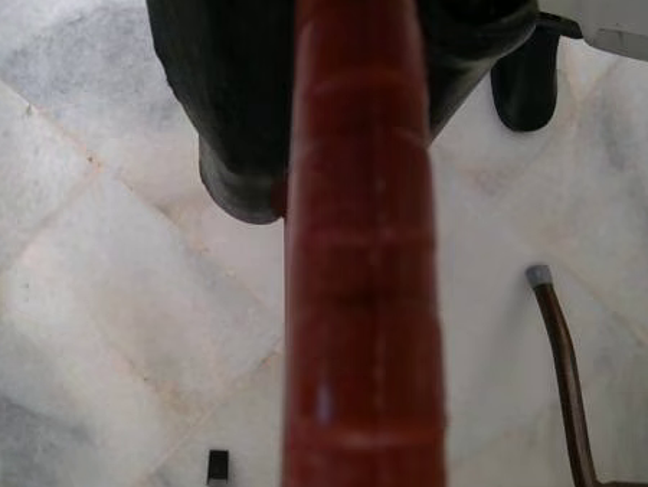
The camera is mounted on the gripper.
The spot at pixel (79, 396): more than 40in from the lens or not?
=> No.
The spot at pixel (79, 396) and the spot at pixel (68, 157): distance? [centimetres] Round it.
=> 25cm.
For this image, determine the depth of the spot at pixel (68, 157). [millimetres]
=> 569mm.
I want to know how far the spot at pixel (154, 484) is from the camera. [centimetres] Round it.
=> 63cm.
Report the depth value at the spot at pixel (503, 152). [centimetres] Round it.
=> 63cm.
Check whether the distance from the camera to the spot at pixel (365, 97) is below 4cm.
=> No.
